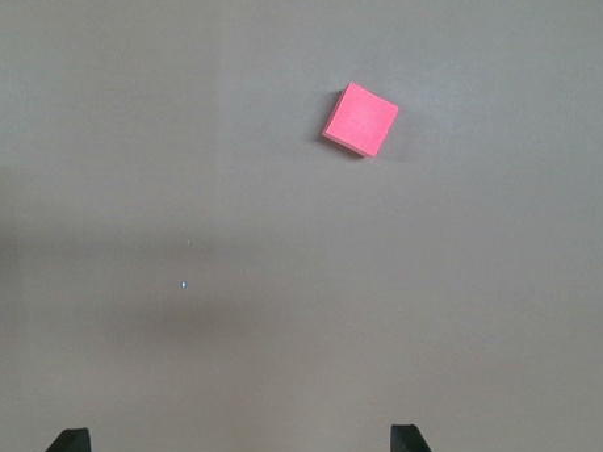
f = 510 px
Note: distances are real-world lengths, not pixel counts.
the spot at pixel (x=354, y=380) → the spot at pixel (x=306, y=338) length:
9 cm
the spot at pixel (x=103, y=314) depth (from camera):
64 cm
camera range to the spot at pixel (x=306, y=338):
65 cm
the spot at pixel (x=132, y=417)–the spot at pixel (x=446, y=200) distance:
50 cm
